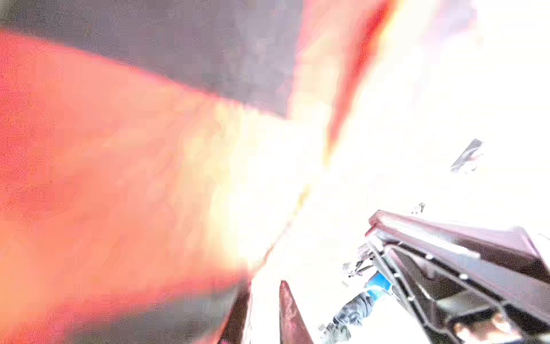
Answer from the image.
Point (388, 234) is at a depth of 14 cm.
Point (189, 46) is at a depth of 4 cm.
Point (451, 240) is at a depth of 12 cm.
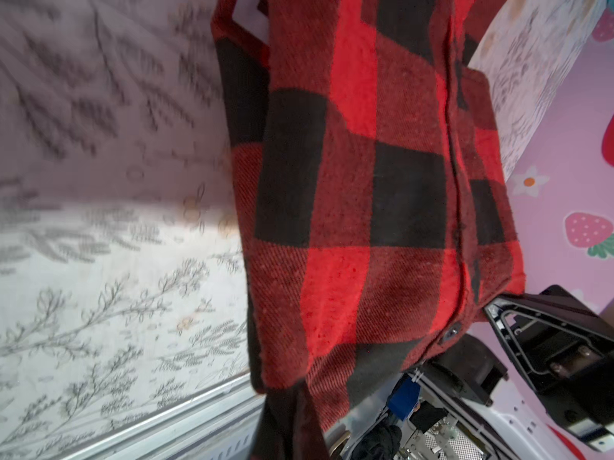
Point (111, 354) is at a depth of 14 cm.
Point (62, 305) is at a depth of 11 cm.
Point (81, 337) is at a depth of 12 cm.
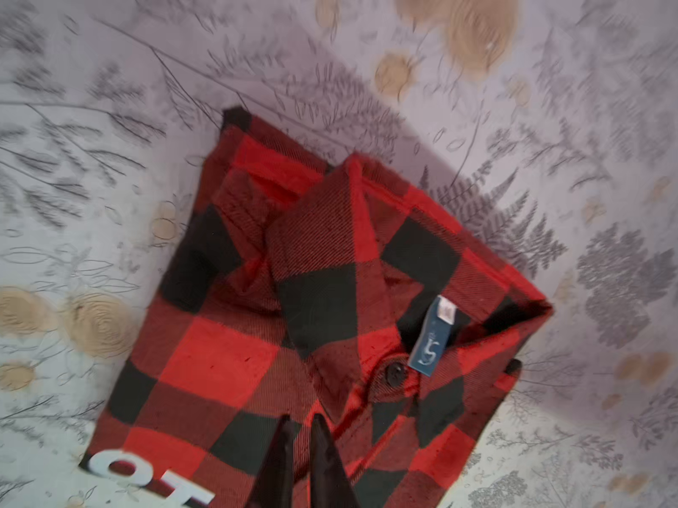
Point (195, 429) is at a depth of 16 cm.
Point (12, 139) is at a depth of 12 cm.
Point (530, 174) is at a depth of 22 cm.
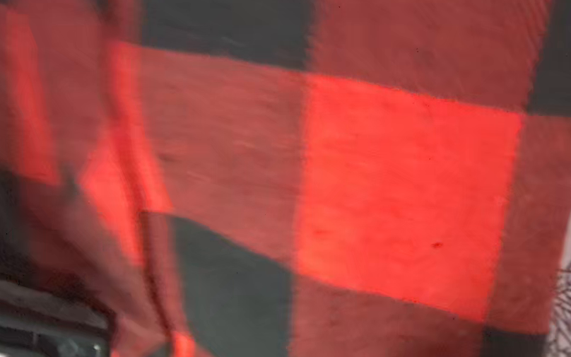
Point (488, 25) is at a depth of 7 cm.
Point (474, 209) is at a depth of 8 cm.
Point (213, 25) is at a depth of 9 cm.
